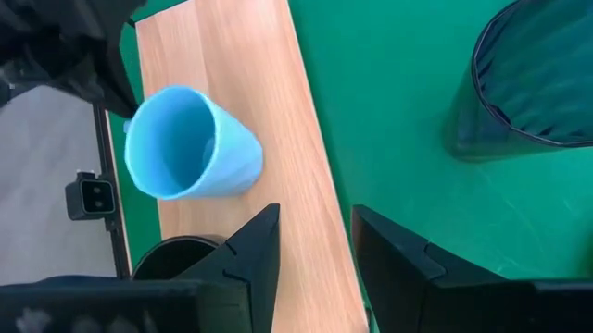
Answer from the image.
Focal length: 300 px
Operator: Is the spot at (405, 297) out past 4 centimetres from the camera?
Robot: yep
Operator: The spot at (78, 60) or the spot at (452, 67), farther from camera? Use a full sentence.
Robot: Of the spot at (78, 60) and the spot at (452, 67), the camera is farther from the spot at (452, 67).
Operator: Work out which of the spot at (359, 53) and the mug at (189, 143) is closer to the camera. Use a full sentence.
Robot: Comparing how far the spot at (359, 53) and the mug at (189, 143) are from the camera, the nearer is the mug at (189, 143).
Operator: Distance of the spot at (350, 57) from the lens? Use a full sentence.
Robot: The camera is separated from the spot at (350, 57) by 35 centimetres.
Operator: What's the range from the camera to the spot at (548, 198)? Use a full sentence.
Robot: The camera is separated from the spot at (548, 198) by 29 centimetres.
